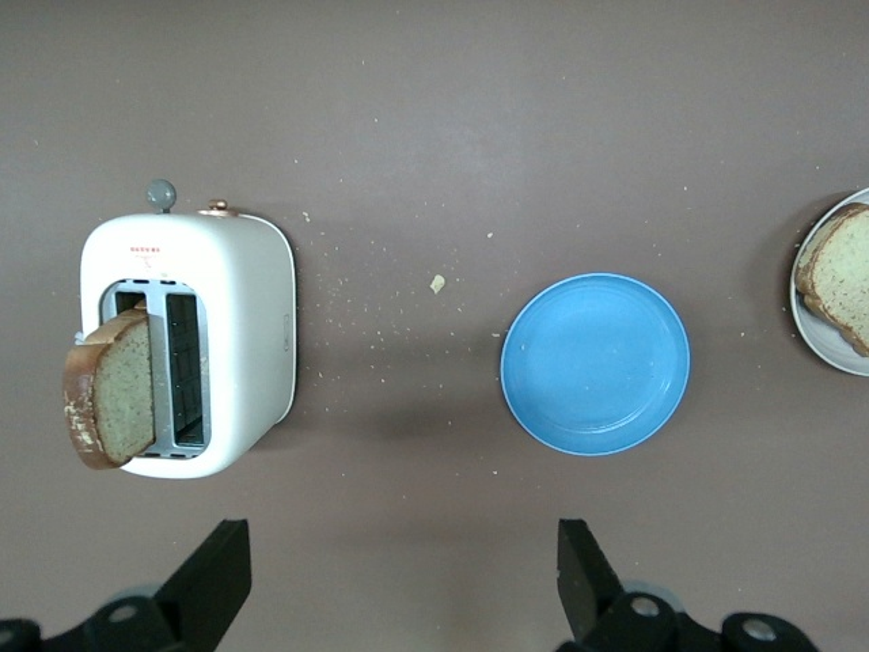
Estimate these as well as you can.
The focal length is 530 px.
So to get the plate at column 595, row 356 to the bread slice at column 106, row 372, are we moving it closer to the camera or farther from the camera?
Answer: Closer
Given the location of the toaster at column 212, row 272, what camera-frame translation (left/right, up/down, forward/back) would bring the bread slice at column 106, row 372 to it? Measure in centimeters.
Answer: 5.9 cm right, 7.6 cm up, 4.1 cm forward
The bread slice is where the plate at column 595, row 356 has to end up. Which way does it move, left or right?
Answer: Left
